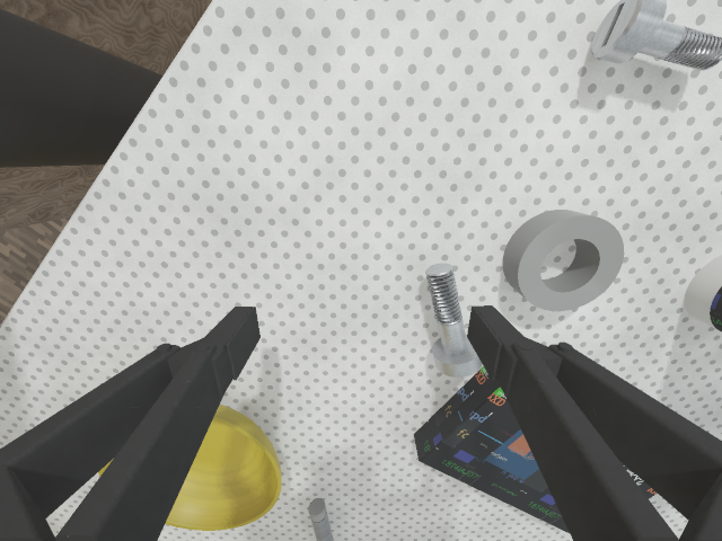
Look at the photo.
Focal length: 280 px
Along the gripper's own axes, the bolt seen at (450, 326) is offset from the fingertips by 0.05 m to the right, 0.02 m down and 0.02 m forward.
Along the gripper's own axes, the marker is offset from the fingertips by 0.04 m to the left, 0.22 m down and 0.03 m forward.
Along the gripper's own axes, the roll of tape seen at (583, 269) is offset from the fingertips by 0.13 m to the right, 0.02 m up and 0.03 m forward.
Along the gripper's own axes, the bowl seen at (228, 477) is offset from the fingertips by 0.11 m to the left, 0.18 m down and 0.03 m forward.
Along the gripper's own axes, the bolt seen at (653, 37) is offset from the fingertips by 0.13 m to the right, 0.13 m up and 0.03 m forward.
Along the gripper's own axes, the surface at (480, 524) is offset from the fingertips by 0.12 m to the right, 0.26 m down and 0.04 m forward.
The side offset from the fingertips to the surface at (307, 268) works out to 0.04 m to the left.
